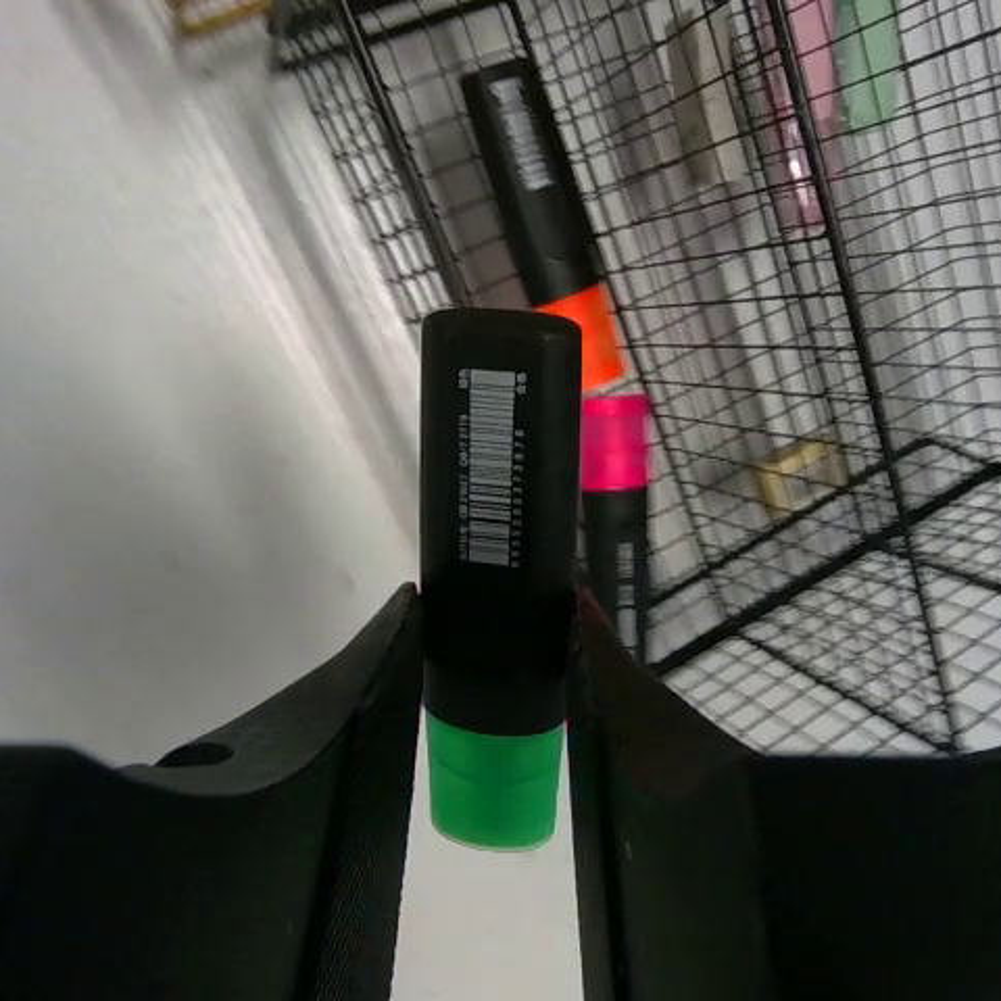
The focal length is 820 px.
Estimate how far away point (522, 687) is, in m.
0.136
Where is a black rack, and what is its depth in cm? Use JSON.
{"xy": [974, 328], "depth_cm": 39.2}
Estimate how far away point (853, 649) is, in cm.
41.1
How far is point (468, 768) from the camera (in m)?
0.142
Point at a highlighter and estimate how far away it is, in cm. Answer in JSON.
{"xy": [501, 376], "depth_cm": 11.8}
